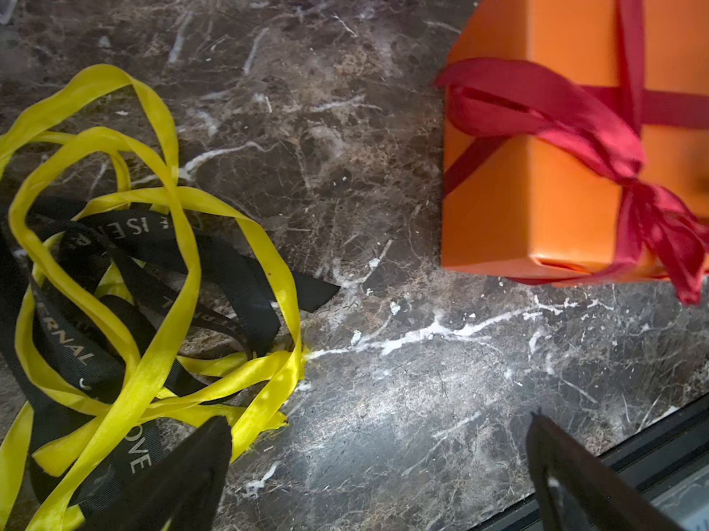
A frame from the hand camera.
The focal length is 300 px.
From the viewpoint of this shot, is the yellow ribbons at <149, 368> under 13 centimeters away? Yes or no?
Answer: no
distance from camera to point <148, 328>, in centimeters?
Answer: 20.4 centimeters
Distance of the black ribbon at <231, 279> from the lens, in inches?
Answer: 9.1 inches
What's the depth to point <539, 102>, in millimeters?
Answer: 144 millimeters
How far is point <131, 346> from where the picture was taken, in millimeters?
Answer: 184 millimeters
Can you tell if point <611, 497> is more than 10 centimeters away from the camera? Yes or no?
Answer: no
